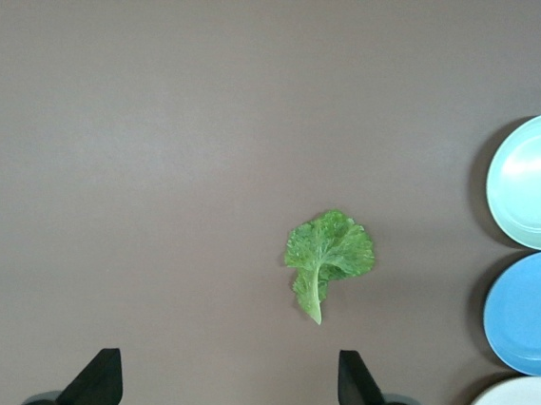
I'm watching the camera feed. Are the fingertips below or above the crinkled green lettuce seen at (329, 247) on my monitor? The fingertips appear below the crinkled green lettuce seen at (329, 247) in the shot.
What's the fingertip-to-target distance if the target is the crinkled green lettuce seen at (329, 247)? Distance is 0.416 metres.
